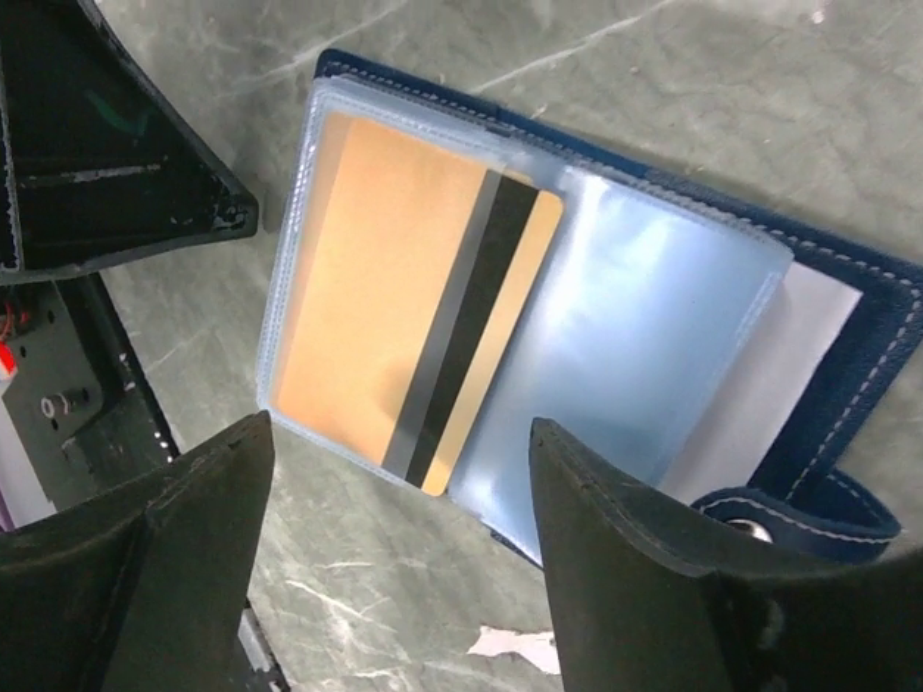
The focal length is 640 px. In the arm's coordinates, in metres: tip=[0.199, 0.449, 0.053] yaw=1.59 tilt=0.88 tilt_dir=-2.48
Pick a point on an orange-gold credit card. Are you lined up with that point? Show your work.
Orange-gold credit card: pixel (405, 309)
Spot straight below the gripper: (444, 410)
Error right in the image ≈ -0.009 m
Error up in the image ≈ 0.025 m
Image right, in the arm's axes = (cos(yaw), sin(yaw)) = (cos(1.59), sin(1.59)) = (-0.019, 1.000)
Image up, in the arm's axes = (-sin(yaw), cos(yaw)) = (-1.000, -0.019)
Move = error right × image right + error up × image up = -0.009 × (-0.019, 1.000) + 0.025 × (-1.000, -0.019) = (-0.025, -0.009) m
New position = tip + move = (0.199, 0.449) + (-0.025, -0.009) = (0.174, 0.440) m
Length of the move = √((-0.025)² + (-0.009)²) = 0.027 m
Lined up (within 0.02 m)? 0.027 ≥ 0.02, so no
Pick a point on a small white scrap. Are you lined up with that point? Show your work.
Small white scrap: pixel (508, 642)
Spot straight below the gripper: (444, 410)
Error right in the image ≈ 0.009 m
Error up in the image ≈ -0.077 m
Image right, in the arm's axes = (cos(yaw), sin(yaw)) = (cos(1.59), sin(1.59)) = (-0.019, 1.000)
Image up, in the arm's axes = (-sin(yaw), cos(yaw)) = (-1.000, -0.019)
Move = error right × image right + error up × image up = 0.009 × (-0.019, 1.000) + (-0.077) × (-1.000, -0.019) = (0.077, 0.010) m
New position = tip + move = (0.199, 0.449) + (0.077, 0.010) = (0.276, 0.459) m
Length of the move = √(0.077² + 0.010²) = 0.078 m
Lined up (within 0.02 m)? 0.078 ≥ 0.02, so no
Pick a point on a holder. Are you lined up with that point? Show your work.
Holder: pixel (878, 295)
Spot straight below the gripper: (444, 410)
Error right in the image ≈ 0.088 m
Error up in the image ≈ 0.033 m
Image right, in the arm's axes = (cos(yaw), sin(yaw)) = (cos(1.59), sin(1.59)) = (-0.019, 1.000)
Image up, in the arm's axes = (-sin(yaw), cos(yaw)) = (-1.000, -0.019)
Move = error right × image right + error up × image up = 0.088 × (-0.019, 1.000) + 0.033 × (-1.000, -0.019) = (-0.035, 0.087) m
New position = tip + move = (0.199, 0.449) + (-0.035, 0.087) = (0.164, 0.536) m
Length of the move = √((-0.035)² + 0.087²) = 0.094 m
Lined up (within 0.02 m)? 0.094 ≥ 0.02, so no
